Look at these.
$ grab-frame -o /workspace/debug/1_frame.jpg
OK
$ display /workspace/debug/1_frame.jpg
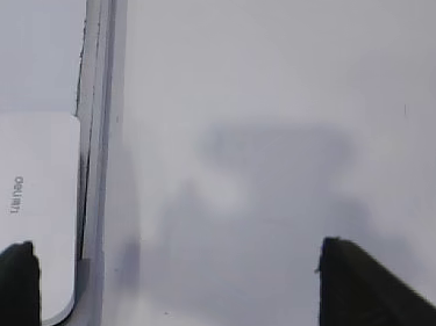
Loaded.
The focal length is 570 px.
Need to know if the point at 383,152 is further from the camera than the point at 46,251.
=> Yes.
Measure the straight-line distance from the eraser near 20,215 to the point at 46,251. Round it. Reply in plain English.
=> distance from the eraser near 20,215 to the point at 46,251 is roughly 1 inch
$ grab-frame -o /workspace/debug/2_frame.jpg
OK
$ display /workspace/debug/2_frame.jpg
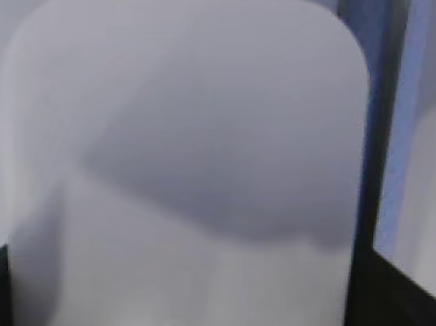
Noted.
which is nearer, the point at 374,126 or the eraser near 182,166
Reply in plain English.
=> Measured from the camera, the closer of the point at 374,126 and the eraser near 182,166 is the eraser near 182,166.
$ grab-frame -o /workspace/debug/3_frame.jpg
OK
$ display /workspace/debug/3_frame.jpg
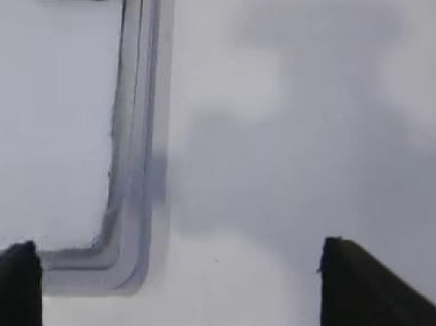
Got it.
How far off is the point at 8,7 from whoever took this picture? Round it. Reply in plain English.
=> The point at 8,7 is at a depth of 14 inches.
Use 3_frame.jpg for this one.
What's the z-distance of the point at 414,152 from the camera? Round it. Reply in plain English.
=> The estimated depth of the point at 414,152 from the camera is 13 inches.
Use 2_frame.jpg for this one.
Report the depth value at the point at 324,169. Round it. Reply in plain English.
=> The distance between the lens and the point at 324,169 is 4 inches.
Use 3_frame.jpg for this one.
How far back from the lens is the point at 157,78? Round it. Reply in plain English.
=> The range from the camera to the point at 157,78 is 13 inches.
